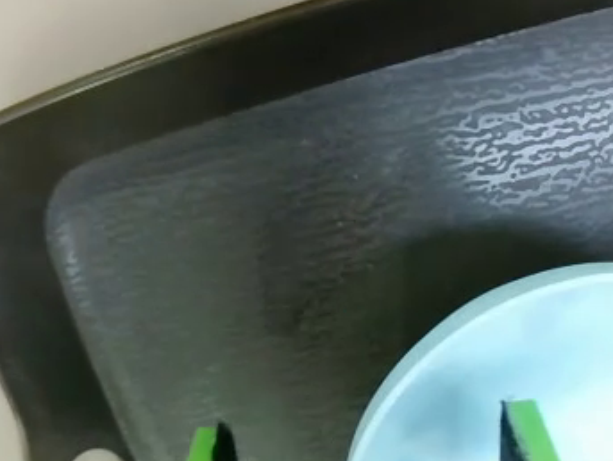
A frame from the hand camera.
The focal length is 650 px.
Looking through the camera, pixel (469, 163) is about 17 cm away.
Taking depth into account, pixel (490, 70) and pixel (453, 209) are 4 cm apart.
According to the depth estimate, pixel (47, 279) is 17 cm from the camera.
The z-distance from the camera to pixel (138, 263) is 17 cm.
